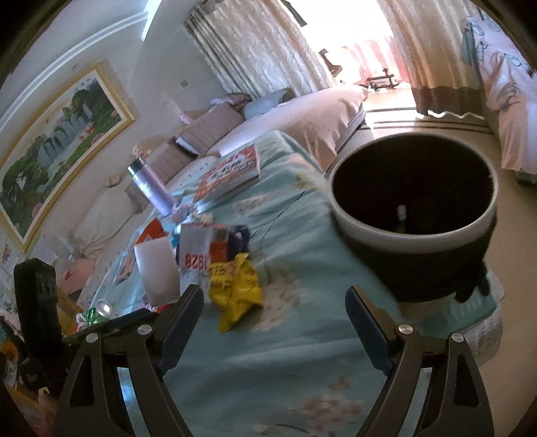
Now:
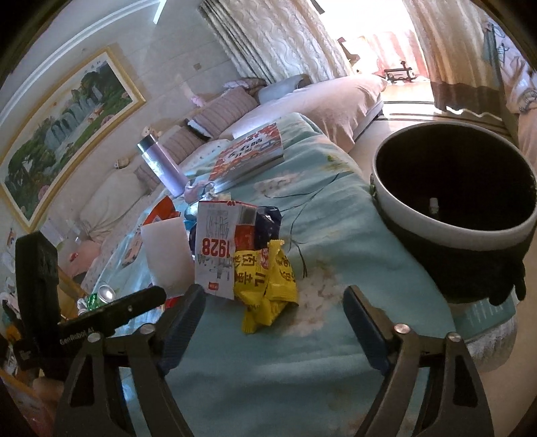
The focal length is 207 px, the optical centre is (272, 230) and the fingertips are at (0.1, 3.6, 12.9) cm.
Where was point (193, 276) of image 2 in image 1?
[179, 286]
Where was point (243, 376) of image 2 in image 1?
[218, 366]
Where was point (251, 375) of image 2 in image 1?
[224, 364]
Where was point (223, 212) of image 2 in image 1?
[200, 232]
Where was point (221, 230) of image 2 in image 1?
[199, 247]
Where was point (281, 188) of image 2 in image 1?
[255, 207]
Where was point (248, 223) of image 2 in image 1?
[221, 240]
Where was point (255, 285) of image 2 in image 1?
[224, 290]
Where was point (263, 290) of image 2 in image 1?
[229, 294]
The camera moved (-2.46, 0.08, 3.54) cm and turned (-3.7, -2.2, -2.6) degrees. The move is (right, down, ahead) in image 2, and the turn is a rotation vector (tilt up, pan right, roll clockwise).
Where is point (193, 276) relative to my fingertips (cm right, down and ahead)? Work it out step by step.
In image 1: (179, 286)
Lens distortion: too large to triangulate
Depth by eye ≈ 18.9 cm
Right of the camera ≈ -7.7 cm
Down from the camera ≈ 4.5 cm
Offset = (right, down, depth) - fingertips = (-7.7, 4.5, 18.9) - (0.1, 3.6, 12.9) = (-7.8, 0.9, 6.0) cm
Between the fingers? no
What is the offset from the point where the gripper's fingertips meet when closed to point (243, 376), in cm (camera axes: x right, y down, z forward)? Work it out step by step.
In image 1: (218, 366)
Lens distortion: large, but it mostly cancels out here
Corrected for the turn = (218, 366) rotated by (3.7, 2.2, 2.6) degrees = (223, 344)
Parallax in y = 344 - 376 = -32 px
Pixels from centre = 344 - 230 = 114 px
Depth = (focal length × move down - pixels from centre × move ahead) / parallax = (207 × 0.08 - 114 × 3.54) / (-32) = (16.56 - 403.56) / (-32) = -387 / (-32) = 12.1 cm
Right of the camera ≈ -2.0 cm
Down from the camera ≈ 10.4 cm
Offset = (right, down, depth) - fingertips = (-2.0, 10.4, 12.1) - (0.1, 3.6, 12.9) = (-2.1, 6.8, -0.8) cm
Between the fingers? no
